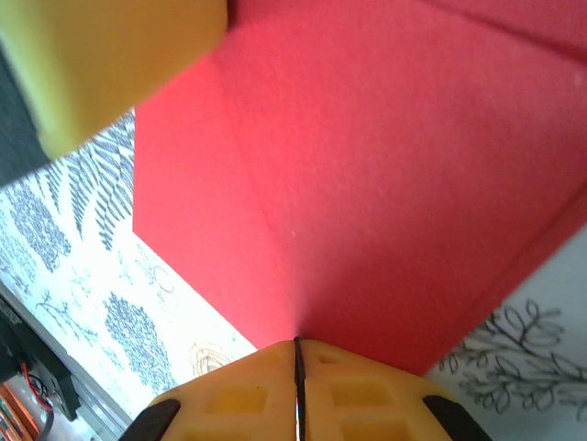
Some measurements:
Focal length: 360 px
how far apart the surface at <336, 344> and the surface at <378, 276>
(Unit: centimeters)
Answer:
2.4 cm
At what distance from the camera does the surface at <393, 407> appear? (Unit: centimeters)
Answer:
6.0 cm
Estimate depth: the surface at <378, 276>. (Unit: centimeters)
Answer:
7.0 cm
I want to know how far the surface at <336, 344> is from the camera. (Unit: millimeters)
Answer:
84 mm
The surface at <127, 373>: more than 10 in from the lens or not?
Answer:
no
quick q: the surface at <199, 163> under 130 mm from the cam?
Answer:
yes
